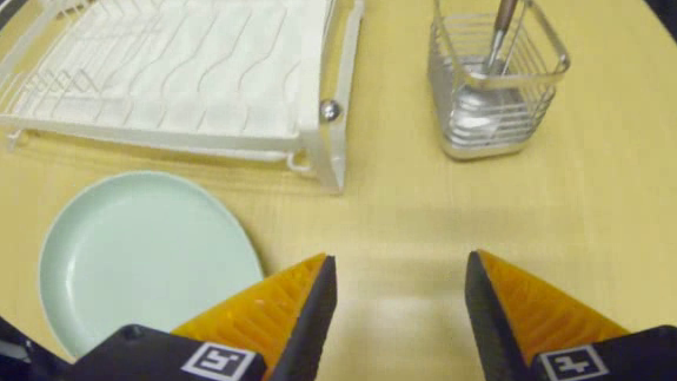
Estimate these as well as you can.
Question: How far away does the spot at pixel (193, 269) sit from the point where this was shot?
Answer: about 25.9 centimeters

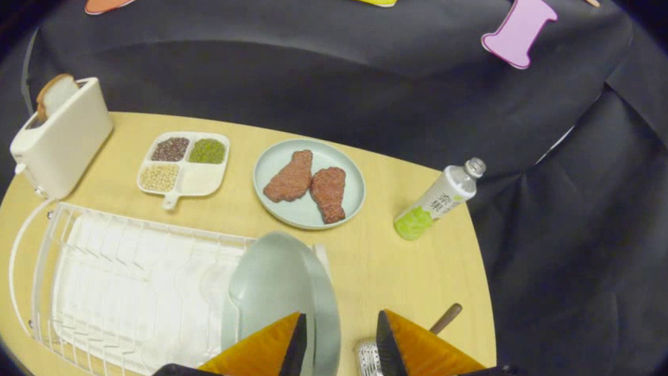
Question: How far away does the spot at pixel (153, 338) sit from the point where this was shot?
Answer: about 21.4 centimeters

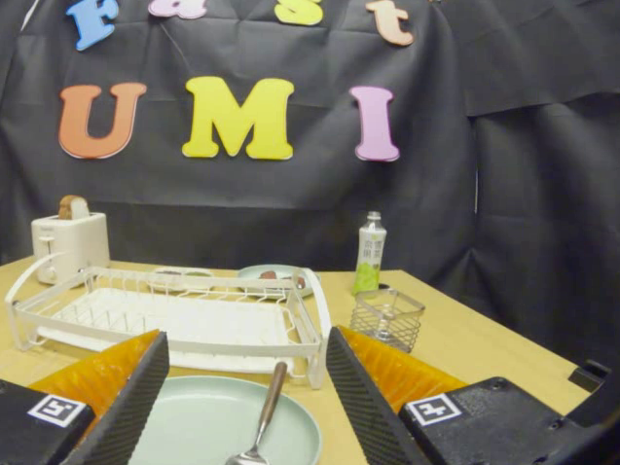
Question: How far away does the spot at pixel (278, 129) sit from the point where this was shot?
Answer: about 91.4 centimeters

